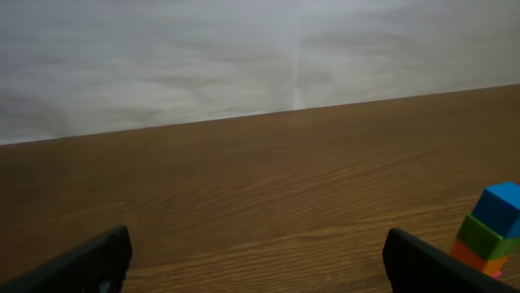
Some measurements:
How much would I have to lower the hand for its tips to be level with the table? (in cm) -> approx. 18.0cm
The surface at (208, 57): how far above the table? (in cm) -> approx. 14.3cm
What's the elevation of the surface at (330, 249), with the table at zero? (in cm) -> approx. 0.0cm
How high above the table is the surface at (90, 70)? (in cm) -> approx. 14.0cm
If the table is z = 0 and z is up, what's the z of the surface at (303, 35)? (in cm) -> approx. 17.6cm
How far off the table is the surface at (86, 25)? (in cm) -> approx. 22.1cm
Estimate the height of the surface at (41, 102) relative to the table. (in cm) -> approx. 8.5cm
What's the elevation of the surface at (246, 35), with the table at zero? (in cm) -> approx. 18.4cm
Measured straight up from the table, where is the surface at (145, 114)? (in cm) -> approx. 3.0cm
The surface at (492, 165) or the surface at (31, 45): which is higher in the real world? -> the surface at (31, 45)
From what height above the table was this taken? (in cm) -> approx. 25.9cm
